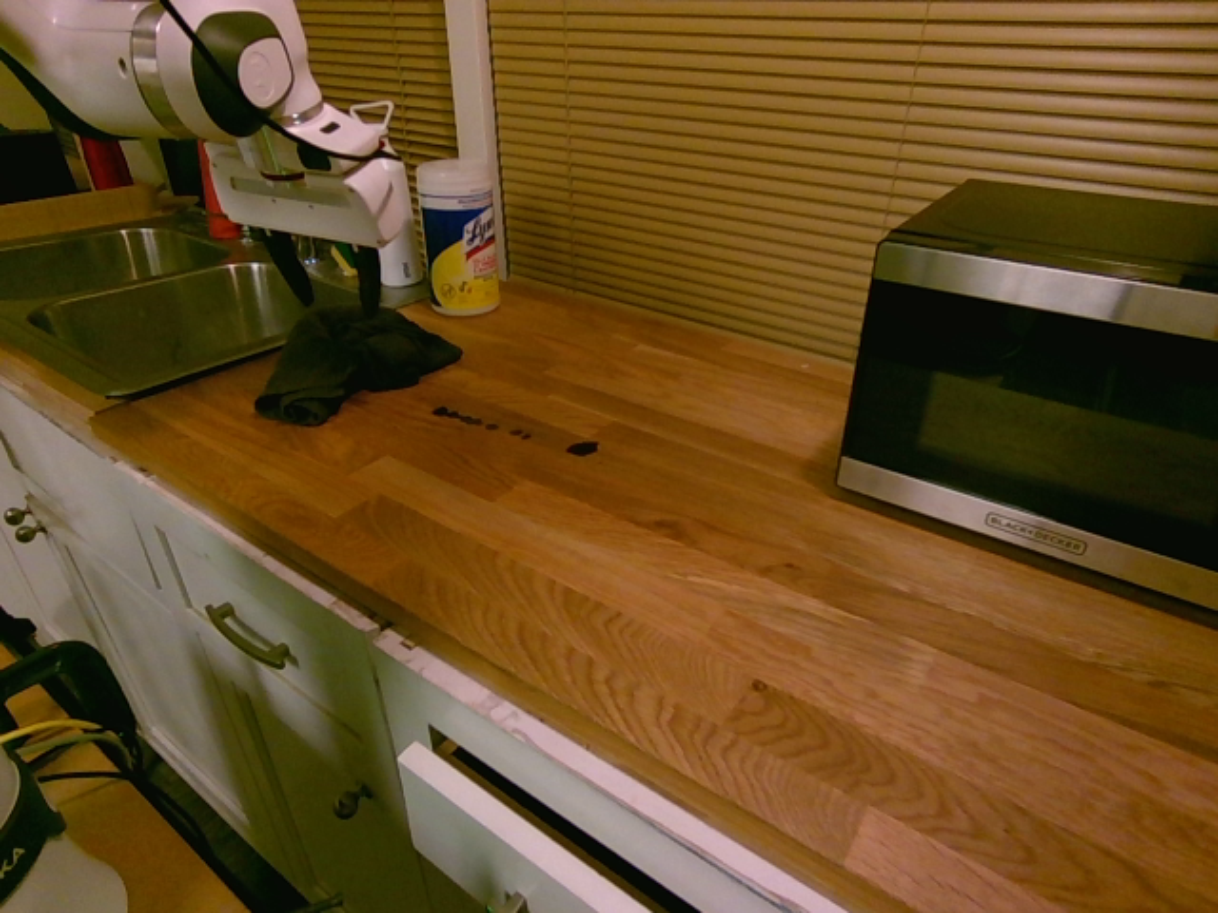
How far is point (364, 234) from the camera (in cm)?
72.3
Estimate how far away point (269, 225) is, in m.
0.763
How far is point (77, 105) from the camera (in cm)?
56.6
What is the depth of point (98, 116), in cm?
57.3
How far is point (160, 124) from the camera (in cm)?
57.4
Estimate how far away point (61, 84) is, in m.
0.553
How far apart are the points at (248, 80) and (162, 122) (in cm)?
7.5
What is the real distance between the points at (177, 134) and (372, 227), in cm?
17.2
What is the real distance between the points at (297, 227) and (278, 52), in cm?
18.8
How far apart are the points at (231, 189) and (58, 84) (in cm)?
19.7
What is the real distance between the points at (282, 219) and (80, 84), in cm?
20.9
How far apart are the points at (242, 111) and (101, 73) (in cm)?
9.6
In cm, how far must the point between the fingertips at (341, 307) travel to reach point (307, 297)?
4.2
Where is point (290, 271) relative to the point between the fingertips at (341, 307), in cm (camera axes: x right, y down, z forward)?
-4.6, -3.4, -2.5
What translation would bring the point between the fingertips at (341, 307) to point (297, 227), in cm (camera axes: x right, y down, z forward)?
-1.5, -6.3, -8.1
